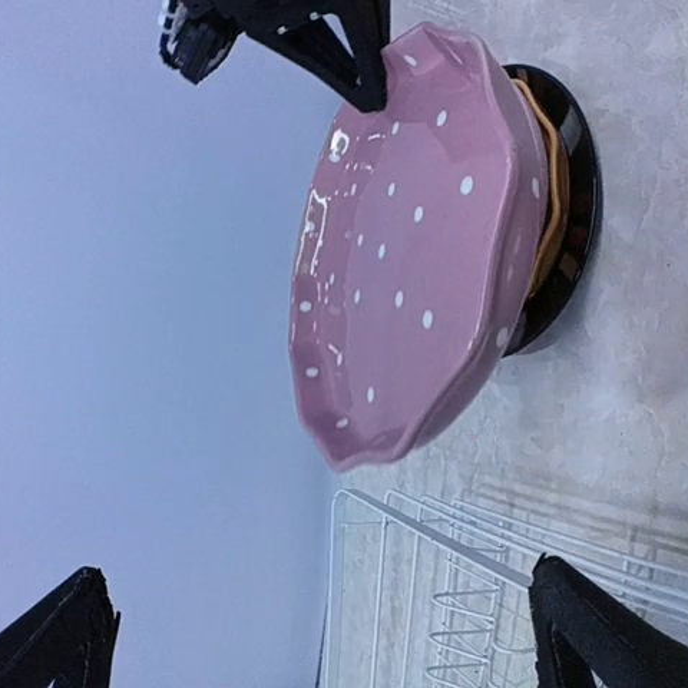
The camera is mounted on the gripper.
**Do the jaws appear to the left of the dish rack at pixel (430, 574)? Yes or no?**
yes

**Is the pink plate at pixel (427, 197) down or up from the dish rack at pixel (430, 574) as it appears in the image?**
up

**With respect to the pink plate at pixel (427, 197), where is the dish rack at pixel (430, 574) in depth from the camera: farther or closer?**
farther

**Hey, the gripper's getting a bit close to the pink plate at pixel (427, 197) — which way should it scoot sideways to back off?**
left

